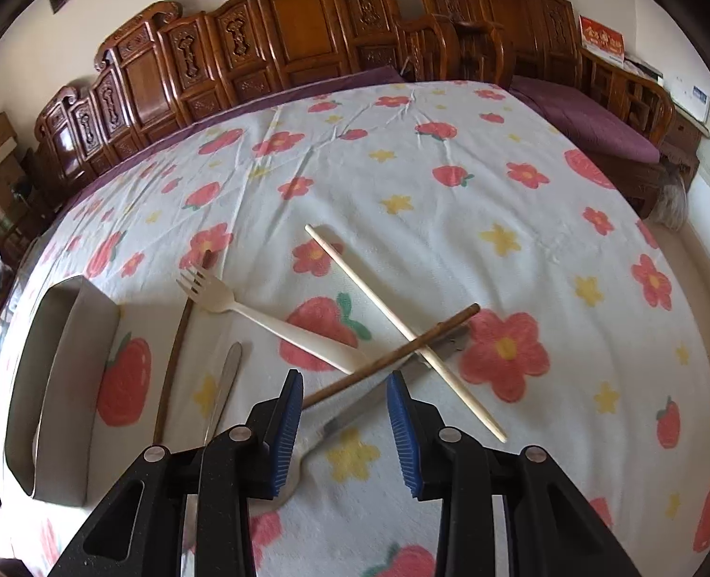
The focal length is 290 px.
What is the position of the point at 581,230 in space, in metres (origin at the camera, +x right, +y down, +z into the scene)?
(0.185, -0.051, 0.182)

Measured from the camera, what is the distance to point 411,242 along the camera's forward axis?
0.644 ft

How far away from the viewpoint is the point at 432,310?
0.16m

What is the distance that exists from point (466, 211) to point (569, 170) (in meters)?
0.16

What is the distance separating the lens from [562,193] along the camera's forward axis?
209 millimetres

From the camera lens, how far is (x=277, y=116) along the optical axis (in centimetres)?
39.7

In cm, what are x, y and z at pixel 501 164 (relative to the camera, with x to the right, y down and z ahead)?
(14.2, -12.3, 24.1)

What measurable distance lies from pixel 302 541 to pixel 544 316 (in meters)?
0.18

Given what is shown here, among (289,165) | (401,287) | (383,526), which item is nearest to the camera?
(383,526)

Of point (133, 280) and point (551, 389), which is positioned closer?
point (551, 389)

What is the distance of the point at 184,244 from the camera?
243 mm

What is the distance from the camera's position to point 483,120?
0.30m

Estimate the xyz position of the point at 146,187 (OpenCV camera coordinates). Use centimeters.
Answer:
(-33.0, -16.8, 36.0)

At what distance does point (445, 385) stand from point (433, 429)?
0.200 feet

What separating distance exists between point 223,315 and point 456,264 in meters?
0.16

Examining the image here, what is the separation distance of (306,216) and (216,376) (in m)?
0.14

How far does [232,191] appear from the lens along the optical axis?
0.914ft

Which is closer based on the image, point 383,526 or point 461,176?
point 383,526

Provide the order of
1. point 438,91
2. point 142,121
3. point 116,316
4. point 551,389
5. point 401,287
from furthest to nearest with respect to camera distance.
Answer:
1. point 142,121
2. point 438,91
3. point 116,316
4. point 401,287
5. point 551,389

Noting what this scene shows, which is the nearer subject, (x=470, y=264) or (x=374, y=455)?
(x=374, y=455)

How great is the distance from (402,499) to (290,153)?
33.3 cm

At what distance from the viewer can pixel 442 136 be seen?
0.919 feet

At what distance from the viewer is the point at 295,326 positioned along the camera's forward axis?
0.566 feet
